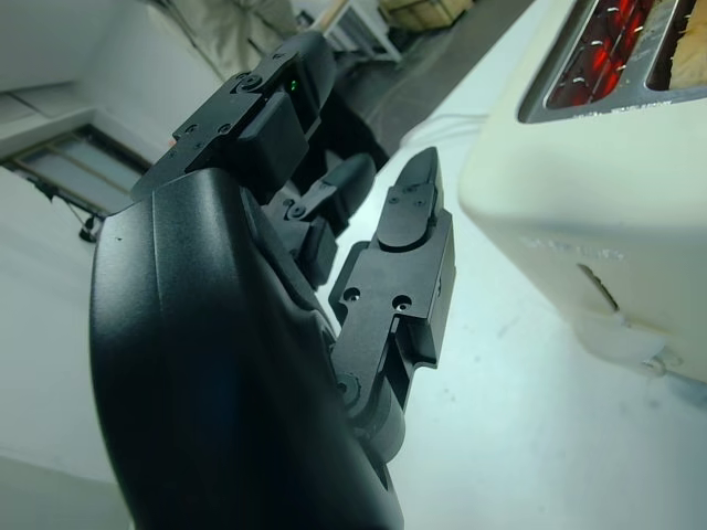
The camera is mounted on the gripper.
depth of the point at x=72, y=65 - 277.1 centimeters
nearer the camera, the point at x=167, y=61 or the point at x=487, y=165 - the point at x=487, y=165
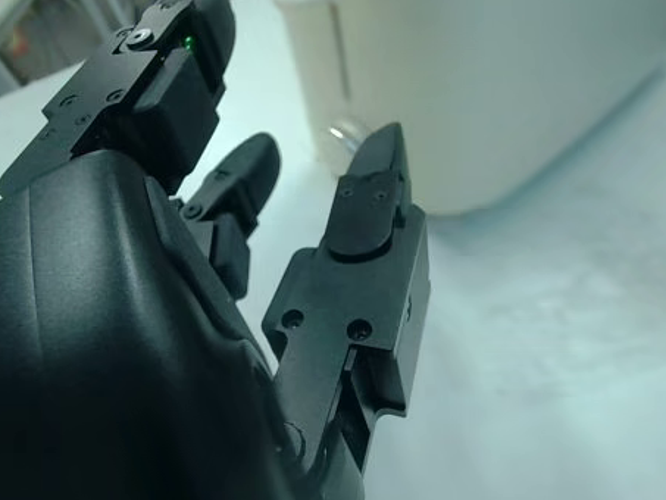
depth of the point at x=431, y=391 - 18.4 centimeters
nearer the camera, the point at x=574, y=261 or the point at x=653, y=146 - the point at x=574, y=261
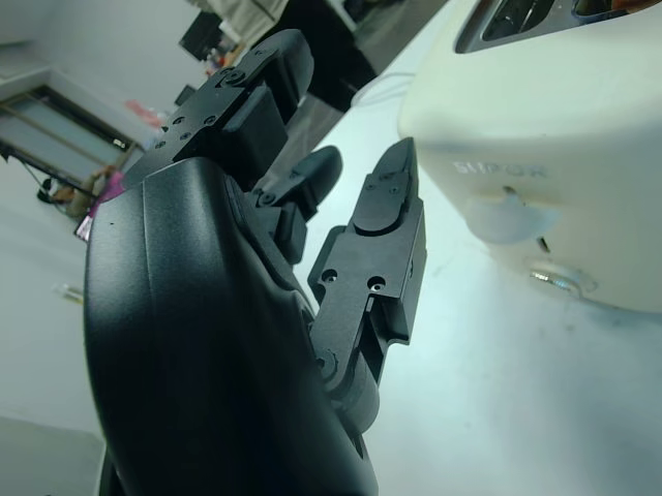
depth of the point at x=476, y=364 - 20.4 centimeters
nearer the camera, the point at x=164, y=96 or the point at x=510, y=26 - the point at x=510, y=26
